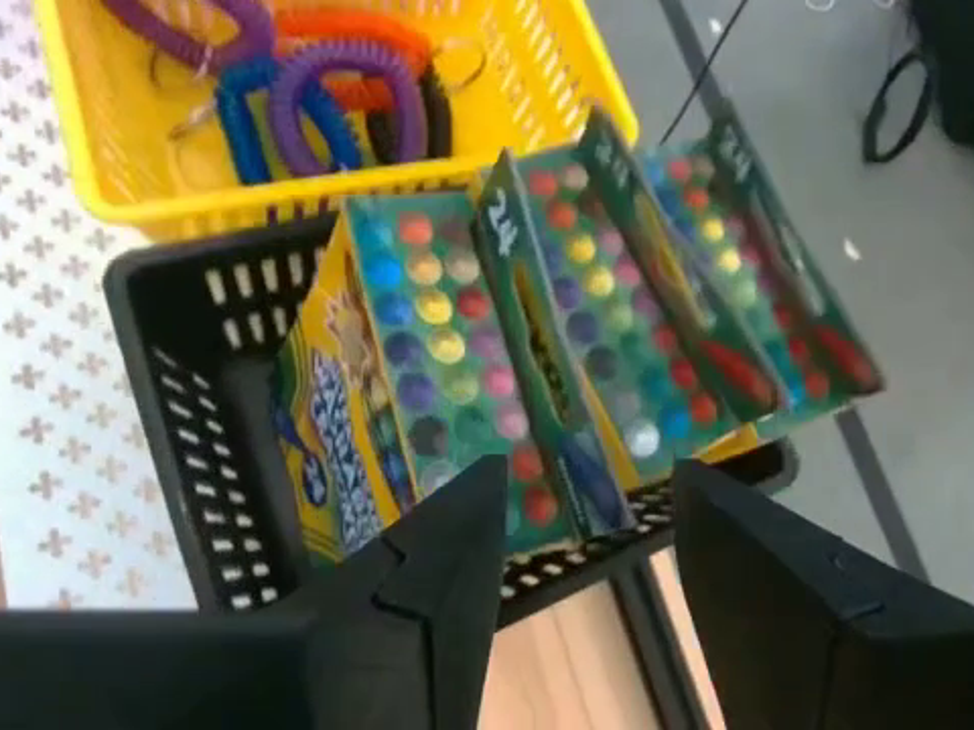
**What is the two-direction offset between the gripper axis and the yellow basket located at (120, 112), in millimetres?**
left by 132mm, up by 60mm

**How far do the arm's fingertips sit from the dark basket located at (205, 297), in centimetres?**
12.1cm

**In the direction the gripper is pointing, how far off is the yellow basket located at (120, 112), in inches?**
4.2in

